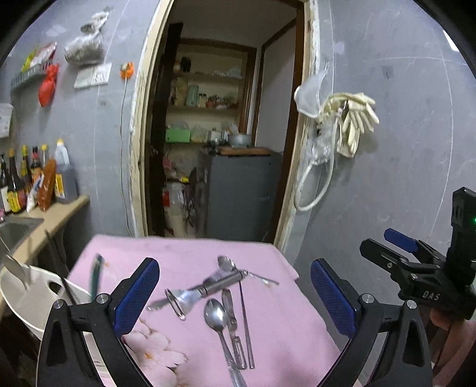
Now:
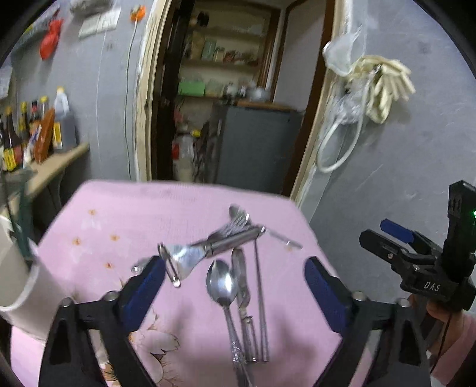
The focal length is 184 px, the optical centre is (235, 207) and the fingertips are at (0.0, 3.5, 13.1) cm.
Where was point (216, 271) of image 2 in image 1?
[210, 306]
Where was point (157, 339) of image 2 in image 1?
[171, 357]
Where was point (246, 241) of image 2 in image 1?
[232, 283]
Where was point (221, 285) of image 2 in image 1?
[215, 316]
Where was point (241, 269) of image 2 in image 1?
[229, 305]
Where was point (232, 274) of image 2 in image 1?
[222, 308]
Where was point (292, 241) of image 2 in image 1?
[270, 279]
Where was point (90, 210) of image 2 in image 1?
[105, 263]
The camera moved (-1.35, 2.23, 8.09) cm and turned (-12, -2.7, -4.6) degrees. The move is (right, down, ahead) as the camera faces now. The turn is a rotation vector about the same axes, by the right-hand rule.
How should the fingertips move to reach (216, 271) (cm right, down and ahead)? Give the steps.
Same point in image 1: (210, 306)
Lens distortion: too large to triangulate
Estimated depth ≈ 20.6 cm
Right of the camera ≈ -2.3 cm
Down from the camera ≈ 7.5 cm
Offset = (right, down, depth) − fingertips = (-2.3, 7.5, 20.6) − (0.0, 3.5, 13.1) = (-2.3, 4.0, 7.5) cm
If I closed now, would that point be between the fingertips? no
